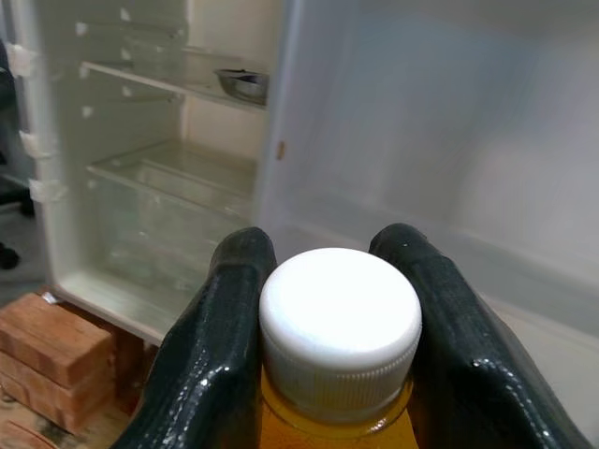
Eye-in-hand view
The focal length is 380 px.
what depth is the spot at pixel 235,307 at
Answer in cm. Number only. 6.4
what depth is the spot at pixel 21,122 at
Answer in cm. Number only. 59.2
what depth is the spot at pixel 302,289 at
Answer in cm. Number only. 6.6
